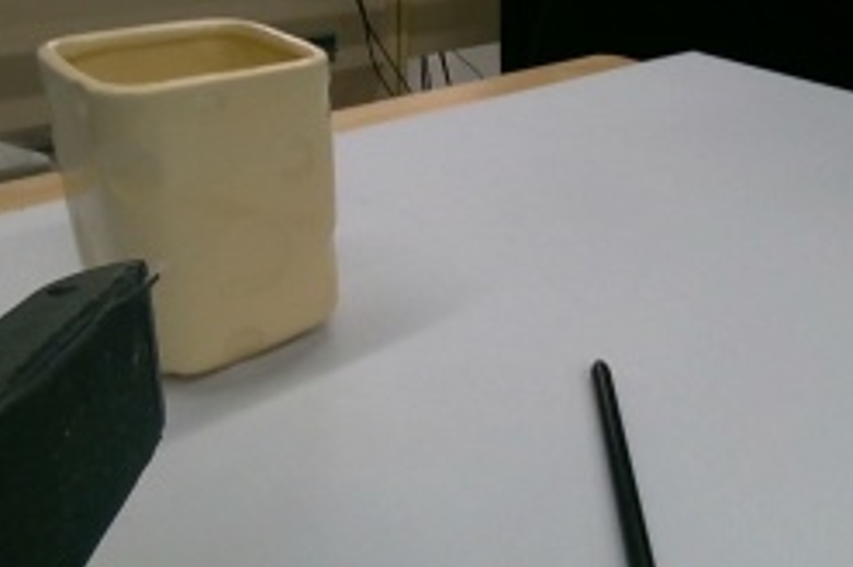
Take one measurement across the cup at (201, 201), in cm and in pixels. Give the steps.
Actual size ≈ 13.3 cm
Opposite edges: (177, 21), (223, 364)
Size in pixels = √((223 − 177)² + (364 − 21)²) = 346 px
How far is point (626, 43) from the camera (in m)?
1.600
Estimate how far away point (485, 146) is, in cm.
49.0
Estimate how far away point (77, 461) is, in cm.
7.4
